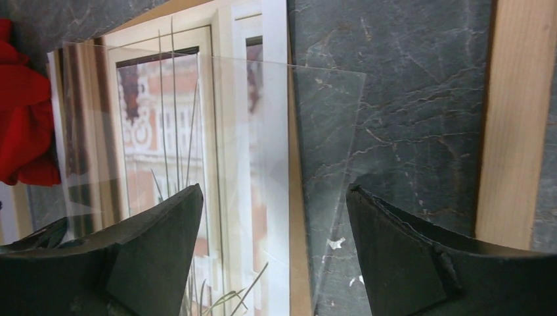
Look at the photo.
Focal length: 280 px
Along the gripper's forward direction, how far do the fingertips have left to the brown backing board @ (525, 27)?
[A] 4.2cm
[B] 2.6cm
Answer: B
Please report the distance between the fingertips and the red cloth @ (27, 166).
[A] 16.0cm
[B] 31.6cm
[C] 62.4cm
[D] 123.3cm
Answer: B
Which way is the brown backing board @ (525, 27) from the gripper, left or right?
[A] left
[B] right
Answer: B
